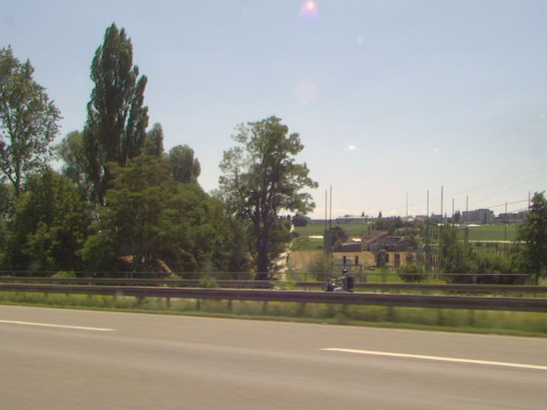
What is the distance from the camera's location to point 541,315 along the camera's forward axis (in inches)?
501

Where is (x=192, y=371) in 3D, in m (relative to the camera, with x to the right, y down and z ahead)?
(-1.17, 2.33, 8.19)

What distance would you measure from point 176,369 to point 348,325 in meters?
6.77

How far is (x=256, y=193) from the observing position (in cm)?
5441

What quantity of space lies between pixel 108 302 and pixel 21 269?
1741 inches

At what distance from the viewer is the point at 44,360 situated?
9189mm

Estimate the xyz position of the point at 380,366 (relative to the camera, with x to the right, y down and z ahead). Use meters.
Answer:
(1.61, 2.35, 8.44)

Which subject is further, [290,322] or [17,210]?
[17,210]

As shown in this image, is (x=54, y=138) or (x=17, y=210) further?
(x=54, y=138)

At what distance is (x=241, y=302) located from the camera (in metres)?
18.1

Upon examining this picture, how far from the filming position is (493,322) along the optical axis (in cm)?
1292

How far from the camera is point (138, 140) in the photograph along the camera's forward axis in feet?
241

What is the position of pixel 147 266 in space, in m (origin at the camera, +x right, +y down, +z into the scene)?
(-10.20, 4.86, 46.85)

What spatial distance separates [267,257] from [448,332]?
42.3 m

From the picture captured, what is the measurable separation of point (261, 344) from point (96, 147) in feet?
211

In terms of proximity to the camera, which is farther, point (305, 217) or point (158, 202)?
point (305, 217)

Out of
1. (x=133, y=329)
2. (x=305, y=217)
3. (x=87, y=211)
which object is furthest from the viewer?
(x=87, y=211)

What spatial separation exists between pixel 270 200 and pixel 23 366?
47488mm

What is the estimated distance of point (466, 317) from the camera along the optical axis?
13422 mm

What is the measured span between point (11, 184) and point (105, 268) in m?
41.6

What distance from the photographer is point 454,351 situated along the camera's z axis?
1008cm

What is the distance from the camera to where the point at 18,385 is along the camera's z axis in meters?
7.23

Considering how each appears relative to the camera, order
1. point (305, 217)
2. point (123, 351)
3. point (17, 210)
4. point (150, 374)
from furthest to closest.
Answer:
point (17, 210) → point (305, 217) → point (123, 351) → point (150, 374)
